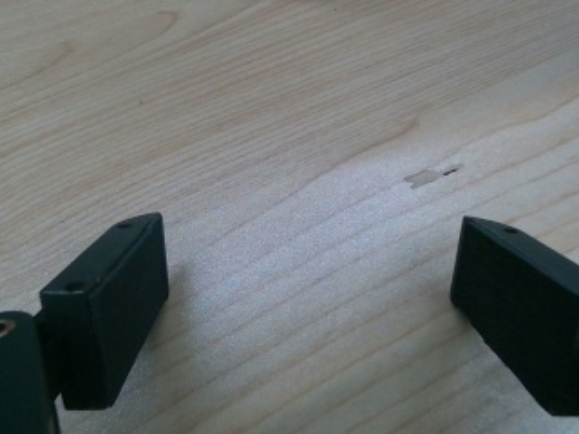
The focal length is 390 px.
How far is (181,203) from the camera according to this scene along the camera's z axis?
117 millimetres

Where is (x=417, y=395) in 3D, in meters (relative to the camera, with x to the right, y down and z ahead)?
(0.030, 0.043, 0.095)

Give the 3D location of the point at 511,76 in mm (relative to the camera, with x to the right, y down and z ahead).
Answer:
(81, -51, 147)

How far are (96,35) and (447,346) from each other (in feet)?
0.537

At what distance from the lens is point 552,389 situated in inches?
2.50

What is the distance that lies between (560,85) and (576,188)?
4.5cm

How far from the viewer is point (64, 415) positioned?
0.267ft

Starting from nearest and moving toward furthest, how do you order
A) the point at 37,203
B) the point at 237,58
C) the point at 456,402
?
1. the point at 456,402
2. the point at 37,203
3. the point at 237,58

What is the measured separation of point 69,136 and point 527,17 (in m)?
0.182

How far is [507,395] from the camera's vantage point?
96 mm

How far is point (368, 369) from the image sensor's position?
97 mm

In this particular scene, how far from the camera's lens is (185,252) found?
0.110 meters

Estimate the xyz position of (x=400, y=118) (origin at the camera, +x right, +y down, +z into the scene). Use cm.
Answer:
(3.8, -3.4, 13.6)

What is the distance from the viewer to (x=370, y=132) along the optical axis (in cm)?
13.2

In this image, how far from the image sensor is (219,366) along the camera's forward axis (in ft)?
0.315

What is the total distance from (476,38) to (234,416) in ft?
0.522

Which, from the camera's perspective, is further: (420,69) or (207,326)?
(420,69)

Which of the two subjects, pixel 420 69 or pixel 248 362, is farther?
pixel 420 69

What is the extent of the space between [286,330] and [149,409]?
0.124 ft

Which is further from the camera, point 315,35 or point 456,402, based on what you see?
point 315,35

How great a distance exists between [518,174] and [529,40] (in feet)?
0.220

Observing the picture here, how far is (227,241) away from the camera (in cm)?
11.2

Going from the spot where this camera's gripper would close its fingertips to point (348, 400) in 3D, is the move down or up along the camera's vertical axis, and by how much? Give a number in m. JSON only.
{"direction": "down", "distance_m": 0.036}

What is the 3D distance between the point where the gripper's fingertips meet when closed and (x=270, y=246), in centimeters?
1.0

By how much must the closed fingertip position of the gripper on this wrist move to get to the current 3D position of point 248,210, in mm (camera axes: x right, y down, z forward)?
(-17, -9, 3)

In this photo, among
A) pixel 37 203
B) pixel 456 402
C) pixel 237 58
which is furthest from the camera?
pixel 237 58

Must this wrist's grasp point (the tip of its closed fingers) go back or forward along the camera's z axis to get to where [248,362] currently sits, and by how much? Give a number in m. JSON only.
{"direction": "back", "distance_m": 0.017}
